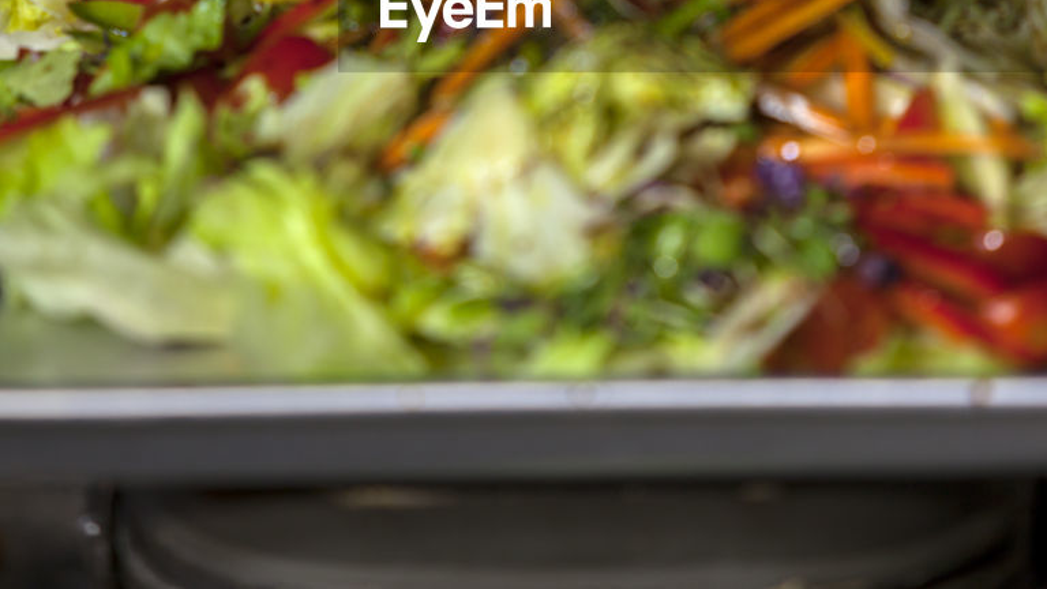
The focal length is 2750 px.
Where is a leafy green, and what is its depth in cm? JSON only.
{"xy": [304, 276], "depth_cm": 56.3}
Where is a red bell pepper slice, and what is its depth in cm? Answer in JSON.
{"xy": [941, 266], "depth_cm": 56.0}
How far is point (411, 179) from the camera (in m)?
0.580
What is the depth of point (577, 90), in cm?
57.5
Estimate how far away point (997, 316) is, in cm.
55.2
